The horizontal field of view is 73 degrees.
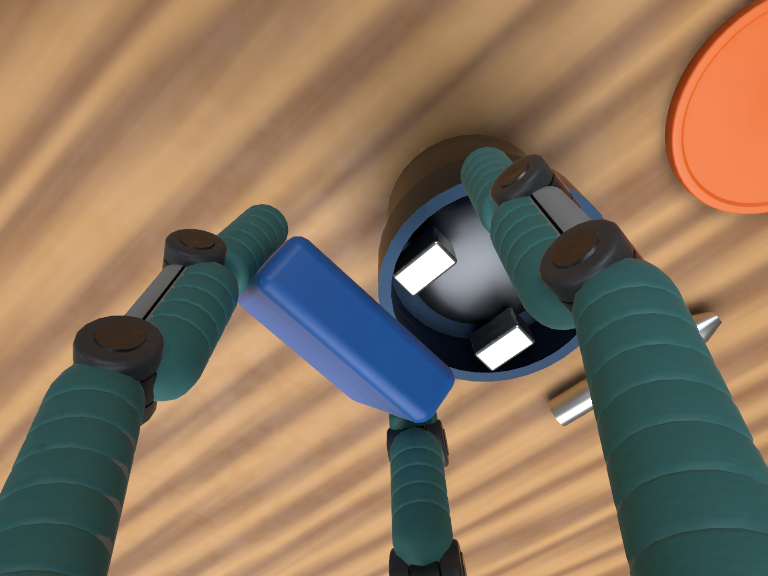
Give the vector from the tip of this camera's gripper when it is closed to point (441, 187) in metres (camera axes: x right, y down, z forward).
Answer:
(0.025, -0.038, 0.057)

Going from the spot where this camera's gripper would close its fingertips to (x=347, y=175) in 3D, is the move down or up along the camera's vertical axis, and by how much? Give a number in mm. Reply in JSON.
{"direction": "up", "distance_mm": 63}

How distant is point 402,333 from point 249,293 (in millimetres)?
44

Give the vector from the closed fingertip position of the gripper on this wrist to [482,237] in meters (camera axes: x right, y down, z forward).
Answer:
(0.049, -0.020, 0.087)

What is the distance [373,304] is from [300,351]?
0.047 meters

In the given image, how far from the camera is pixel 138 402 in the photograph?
9.0 centimetres

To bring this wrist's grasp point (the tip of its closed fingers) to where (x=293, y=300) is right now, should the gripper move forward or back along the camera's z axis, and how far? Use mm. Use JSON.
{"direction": "back", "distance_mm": 41}

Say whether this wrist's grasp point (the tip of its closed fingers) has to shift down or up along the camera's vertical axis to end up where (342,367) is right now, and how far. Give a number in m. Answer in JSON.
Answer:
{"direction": "down", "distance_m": 0.027}

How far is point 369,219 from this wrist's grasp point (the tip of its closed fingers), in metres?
0.164

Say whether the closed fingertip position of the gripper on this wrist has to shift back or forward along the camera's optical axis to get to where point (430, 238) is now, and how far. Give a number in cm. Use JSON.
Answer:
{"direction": "forward", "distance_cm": 6.9}

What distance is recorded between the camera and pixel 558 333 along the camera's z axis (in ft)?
0.882

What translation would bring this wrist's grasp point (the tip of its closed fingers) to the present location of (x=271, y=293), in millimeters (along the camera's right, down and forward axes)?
(-27, 6, -41)

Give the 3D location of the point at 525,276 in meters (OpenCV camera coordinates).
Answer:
(0.026, -0.002, 0.095)

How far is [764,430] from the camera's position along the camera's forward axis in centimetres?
42.4

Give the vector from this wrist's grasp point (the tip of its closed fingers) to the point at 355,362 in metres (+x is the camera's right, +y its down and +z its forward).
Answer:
(-0.007, 0.024, -0.036)

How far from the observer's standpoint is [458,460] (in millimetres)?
438

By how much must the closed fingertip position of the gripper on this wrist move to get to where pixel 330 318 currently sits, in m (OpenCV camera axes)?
(-0.013, 0.013, -0.038)

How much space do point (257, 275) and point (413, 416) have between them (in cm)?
5.4

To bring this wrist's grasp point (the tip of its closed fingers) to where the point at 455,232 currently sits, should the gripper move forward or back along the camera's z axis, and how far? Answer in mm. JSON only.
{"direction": "forward", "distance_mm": 85}

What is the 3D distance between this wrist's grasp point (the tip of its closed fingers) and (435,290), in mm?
107
